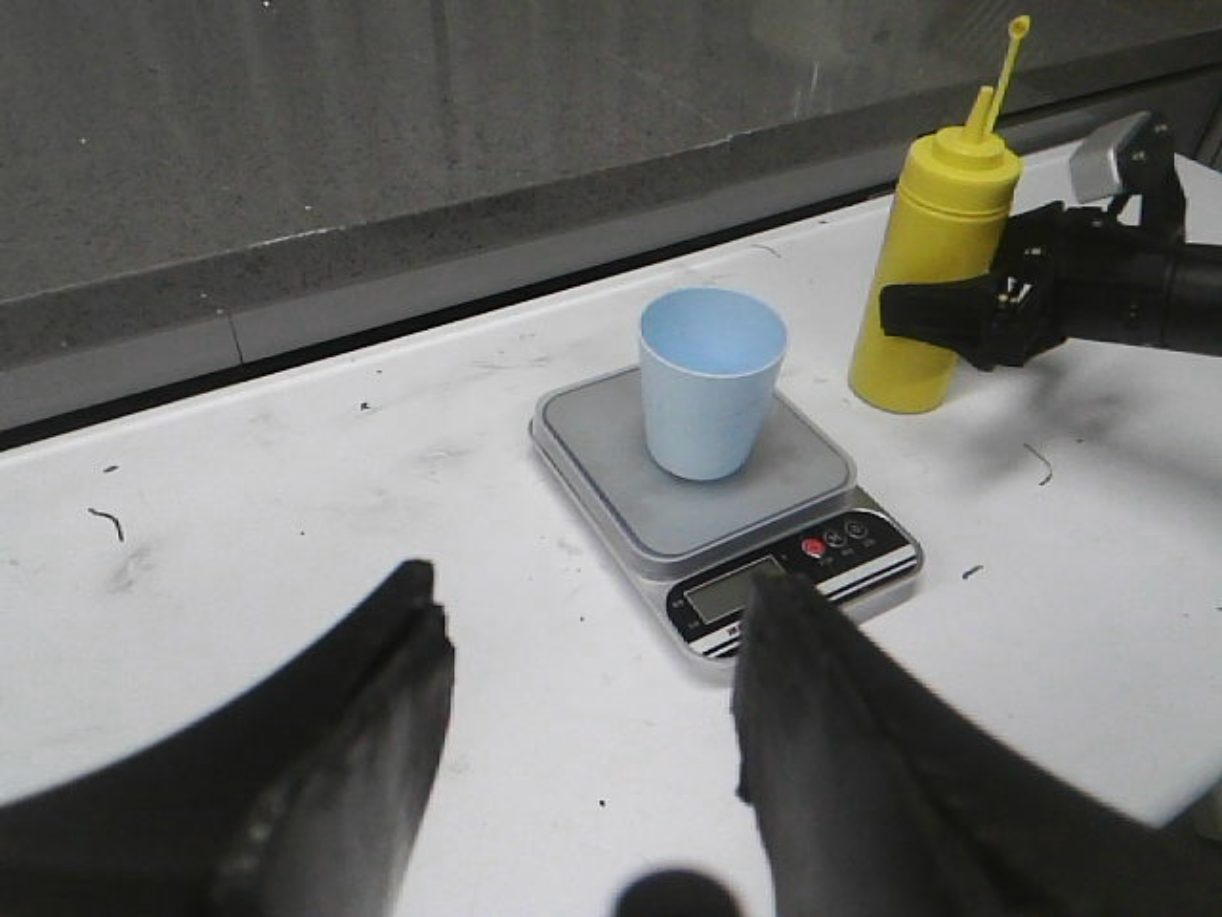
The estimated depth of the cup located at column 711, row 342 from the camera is fifty-one centimetres.
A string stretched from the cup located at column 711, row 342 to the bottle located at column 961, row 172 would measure sixteen centimetres.
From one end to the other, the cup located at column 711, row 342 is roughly ten centimetres.
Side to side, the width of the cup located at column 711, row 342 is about seven centimetres.
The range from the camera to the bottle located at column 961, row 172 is fifty centimetres.
